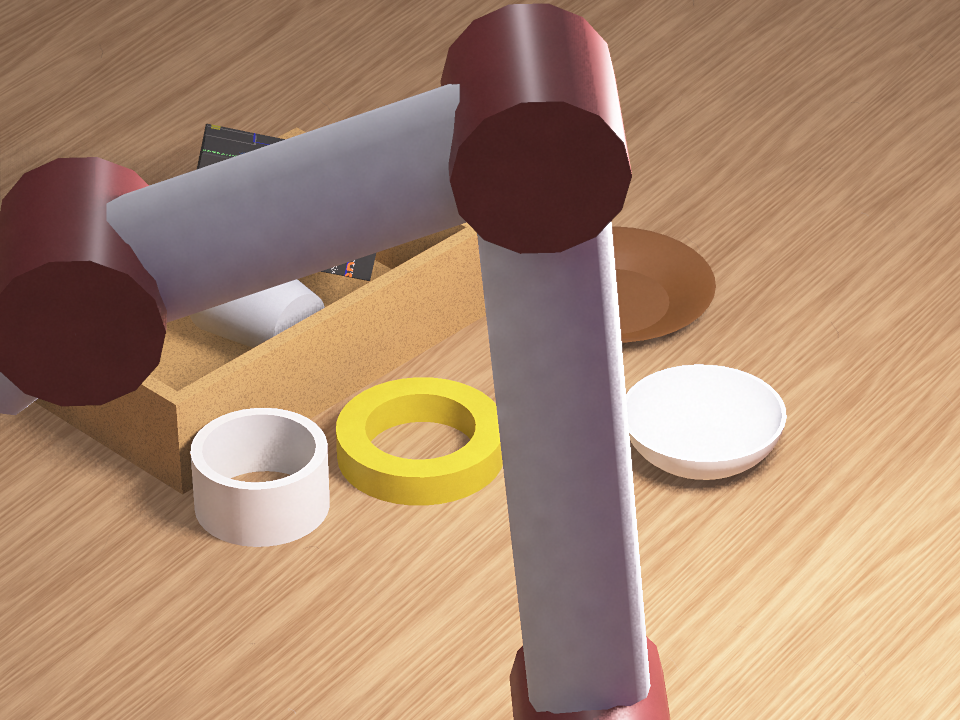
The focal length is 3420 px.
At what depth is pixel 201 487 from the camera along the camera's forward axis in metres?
2.273

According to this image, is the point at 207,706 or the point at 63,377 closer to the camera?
the point at 63,377

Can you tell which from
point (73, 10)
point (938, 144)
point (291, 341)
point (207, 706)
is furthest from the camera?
point (73, 10)

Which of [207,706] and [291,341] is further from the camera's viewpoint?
[291,341]

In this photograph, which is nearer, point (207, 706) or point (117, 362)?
point (117, 362)

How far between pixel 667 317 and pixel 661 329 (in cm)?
2.8

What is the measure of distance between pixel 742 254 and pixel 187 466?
48.8 centimetres

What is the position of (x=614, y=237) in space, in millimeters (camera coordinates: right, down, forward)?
(100, -91, 2551)

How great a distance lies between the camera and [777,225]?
2.593 meters

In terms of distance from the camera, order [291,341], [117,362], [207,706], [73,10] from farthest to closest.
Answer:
1. [73,10]
2. [291,341]
3. [207,706]
4. [117,362]

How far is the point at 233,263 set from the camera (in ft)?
5.345

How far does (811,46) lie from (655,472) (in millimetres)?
599

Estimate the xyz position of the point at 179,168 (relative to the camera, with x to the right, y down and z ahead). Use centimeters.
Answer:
(-23.4, -14.9, 266.6)

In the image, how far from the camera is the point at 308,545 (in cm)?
227.8

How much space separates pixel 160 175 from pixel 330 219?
3.459 feet

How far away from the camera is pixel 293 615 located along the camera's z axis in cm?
221.8

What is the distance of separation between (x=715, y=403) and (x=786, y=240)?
9.33 inches

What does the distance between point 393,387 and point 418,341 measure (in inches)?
3.01

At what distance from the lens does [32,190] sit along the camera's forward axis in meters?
1.664

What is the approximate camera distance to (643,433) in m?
2.357

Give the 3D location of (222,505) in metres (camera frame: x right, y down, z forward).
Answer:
(-0.170, 0.096, 2.265)

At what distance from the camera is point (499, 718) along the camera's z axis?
213.4 cm

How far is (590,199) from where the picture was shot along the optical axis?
1.612 m
